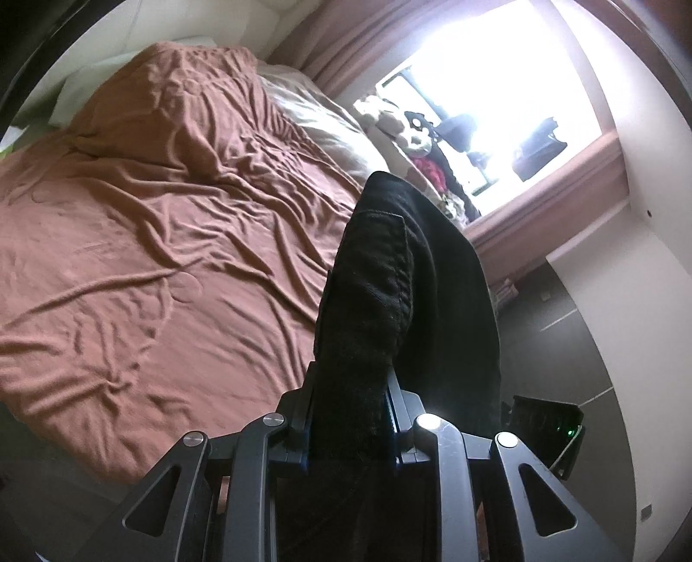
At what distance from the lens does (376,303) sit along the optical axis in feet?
0.32

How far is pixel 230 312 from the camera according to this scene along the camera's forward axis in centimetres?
36.6

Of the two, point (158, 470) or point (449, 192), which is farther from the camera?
point (449, 192)

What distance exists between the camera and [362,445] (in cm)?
7.9

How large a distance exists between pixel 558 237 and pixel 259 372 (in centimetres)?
237.1

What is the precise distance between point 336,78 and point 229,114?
1.07 meters

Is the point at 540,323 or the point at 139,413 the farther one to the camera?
the point at 540,323

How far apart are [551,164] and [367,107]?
5.107ft

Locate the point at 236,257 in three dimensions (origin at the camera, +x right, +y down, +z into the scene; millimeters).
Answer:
(-189, -74, 425)

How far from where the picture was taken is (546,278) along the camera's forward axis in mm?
1797

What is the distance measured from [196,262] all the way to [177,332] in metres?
0.12

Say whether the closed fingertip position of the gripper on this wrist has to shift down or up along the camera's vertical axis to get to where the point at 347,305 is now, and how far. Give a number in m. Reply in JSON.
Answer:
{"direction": "up", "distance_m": 0.033}

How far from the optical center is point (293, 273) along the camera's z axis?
506mm

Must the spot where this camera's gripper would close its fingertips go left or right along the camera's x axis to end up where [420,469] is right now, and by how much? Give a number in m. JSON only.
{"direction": "right", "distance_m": 0.021}

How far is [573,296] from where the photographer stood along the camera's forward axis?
5.038ft

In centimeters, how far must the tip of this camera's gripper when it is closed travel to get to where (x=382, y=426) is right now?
4.9

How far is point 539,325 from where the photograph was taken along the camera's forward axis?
1.67 m

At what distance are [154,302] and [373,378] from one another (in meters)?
0.32

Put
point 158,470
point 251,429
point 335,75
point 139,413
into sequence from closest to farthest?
point 158,470
point 251,429
point 139,413
point 335,75

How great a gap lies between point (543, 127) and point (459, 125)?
82.0cm

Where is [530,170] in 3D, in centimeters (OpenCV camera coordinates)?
(153.5, -108.4, 163.0)

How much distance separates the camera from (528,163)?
5.248 ft

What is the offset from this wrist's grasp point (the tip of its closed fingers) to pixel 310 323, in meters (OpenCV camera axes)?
(-0.066, 0.007, 0.348)

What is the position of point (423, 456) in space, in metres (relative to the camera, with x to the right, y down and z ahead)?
(0.022, 0.046, 0.066)

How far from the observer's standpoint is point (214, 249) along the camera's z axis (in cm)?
39.6

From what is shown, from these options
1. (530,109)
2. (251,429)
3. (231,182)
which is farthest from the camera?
(530,109)

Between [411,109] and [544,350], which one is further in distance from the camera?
[411,109]
